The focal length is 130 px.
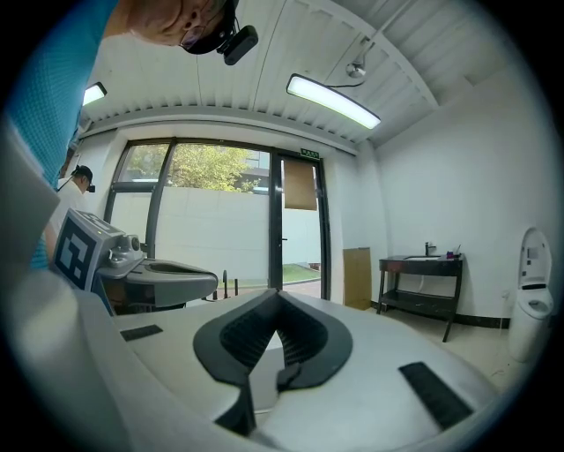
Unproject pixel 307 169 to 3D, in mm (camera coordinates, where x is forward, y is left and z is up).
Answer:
(2253, -469, 942)

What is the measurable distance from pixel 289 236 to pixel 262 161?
49.92 inches

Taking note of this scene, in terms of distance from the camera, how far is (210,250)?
162.5 cm

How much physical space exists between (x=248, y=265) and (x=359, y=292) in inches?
68.28

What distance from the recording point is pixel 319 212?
218.7cm

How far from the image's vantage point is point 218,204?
174.4cm

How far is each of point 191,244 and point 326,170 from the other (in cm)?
245.0

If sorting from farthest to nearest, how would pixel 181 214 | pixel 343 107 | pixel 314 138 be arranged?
pixel 314 138
pixel 181 214
pixel 343 107

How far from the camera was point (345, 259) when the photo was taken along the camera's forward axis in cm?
177.4

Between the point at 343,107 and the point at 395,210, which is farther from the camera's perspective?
the point at 395,210

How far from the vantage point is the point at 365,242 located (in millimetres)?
1977

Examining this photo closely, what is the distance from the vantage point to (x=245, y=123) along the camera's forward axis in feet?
5.277

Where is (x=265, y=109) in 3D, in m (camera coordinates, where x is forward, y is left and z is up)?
(1.575, 0.216, 1.627)

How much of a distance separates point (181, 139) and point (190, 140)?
0.596 feet

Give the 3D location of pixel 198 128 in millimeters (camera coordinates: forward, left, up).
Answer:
(1509, 1183, 1351)

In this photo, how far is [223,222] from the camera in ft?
5.682

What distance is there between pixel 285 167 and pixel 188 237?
180.0 cm

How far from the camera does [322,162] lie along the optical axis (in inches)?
91.98

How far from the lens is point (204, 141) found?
1.740m

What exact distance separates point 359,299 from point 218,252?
2216 millimetres

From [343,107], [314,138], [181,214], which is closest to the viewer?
[343,107]

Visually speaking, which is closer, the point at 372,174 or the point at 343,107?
the point at 343,107

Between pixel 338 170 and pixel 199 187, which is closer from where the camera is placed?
pixel 199 187
